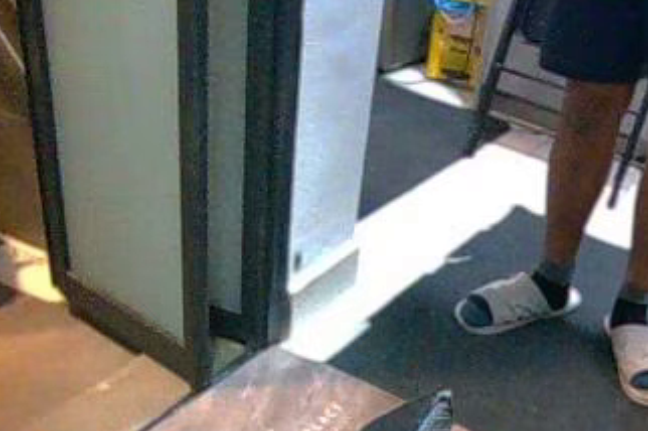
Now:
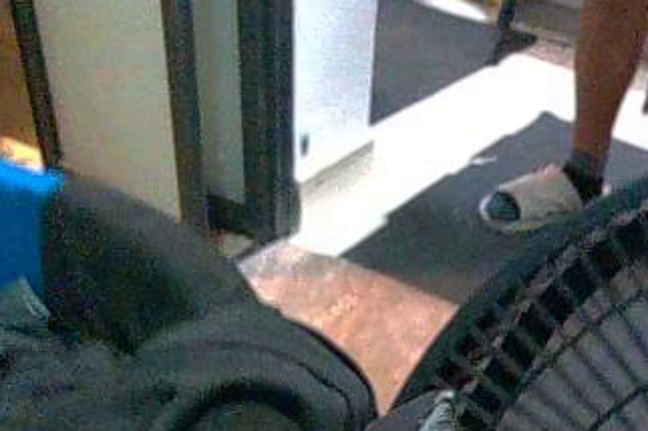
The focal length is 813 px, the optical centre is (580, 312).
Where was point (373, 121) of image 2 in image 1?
[358, 223]
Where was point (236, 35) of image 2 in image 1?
[242, 171]
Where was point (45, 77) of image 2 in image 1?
[61, 199]
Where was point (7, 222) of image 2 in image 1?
out of view
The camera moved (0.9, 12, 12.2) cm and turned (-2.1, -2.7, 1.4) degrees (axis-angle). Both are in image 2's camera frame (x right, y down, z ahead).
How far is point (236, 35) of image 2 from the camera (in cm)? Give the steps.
Same point in image 1: (242, 171)
Lens distortion: small
Without the rotation = (242, 171) rotated by (2.1, 2.7, -1.4) degrees = (280, 151)
Disparity in y = 151 - 35 = 116 px
Pixels from centre = 151 - 312 = -161 px
Depth = (focal length * move down - pixels from centre * move ahead) / disparity = (813 * 12 - (-161) * 12.2) / 116 = (9756 - (-1964.2)) / 116 = 11720.2 / 116 = 101.0 cm
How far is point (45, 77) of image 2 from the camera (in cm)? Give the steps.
Same point in image 1: (61, 199)
Lens distortion: small
Without the rotation = (61, 199) rotated by (2.1, 2.7, -1.4) degrees = (108, 184)
Disparity in y = 184 - 77 = 107 px
Pixels from centre = 184 - 312 = -128 px
Depth = (focal length * move down - pixels from centre * move ahead) / disparity = (813 * 12 - (-128) * 12.2) / 107 = (9756 - (-1561.6)) / 107 = 11317.6 / 107 = 105.8 cm
